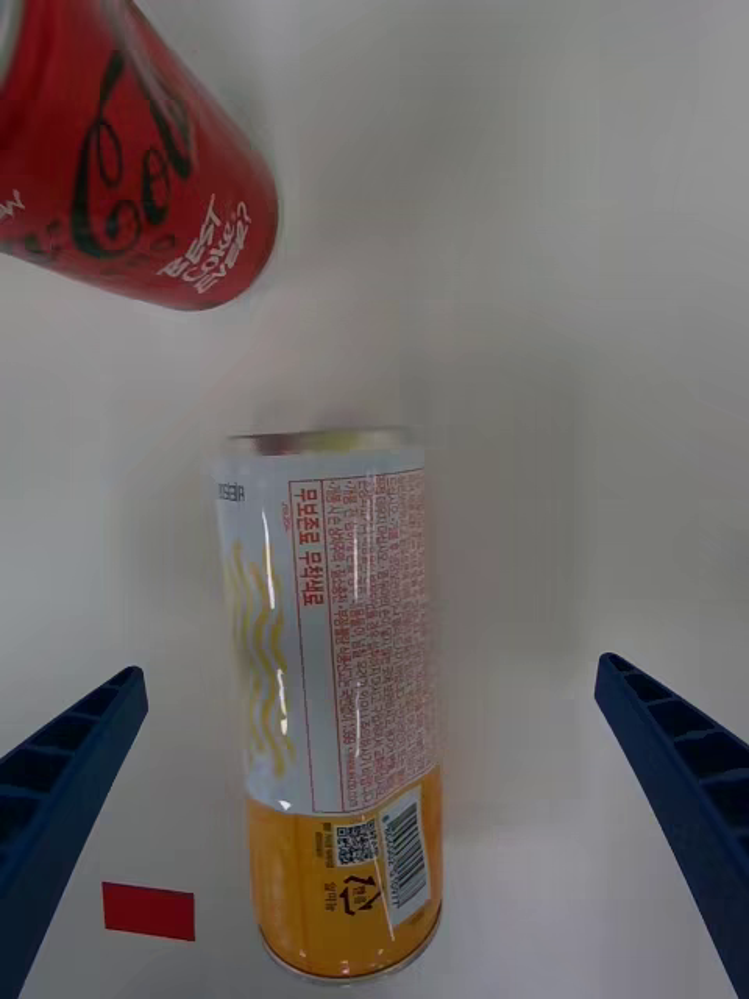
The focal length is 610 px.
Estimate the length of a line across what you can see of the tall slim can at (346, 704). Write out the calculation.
Physical span ≈ 4.5 cm
Edges: (248, 711), (429, 700)
Apparent span = sqrt((429 - 248)^2 + (711 - 700)^2) = 181 px
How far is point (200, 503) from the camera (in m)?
0.192
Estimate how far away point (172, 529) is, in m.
0.194
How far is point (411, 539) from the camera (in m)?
0.143
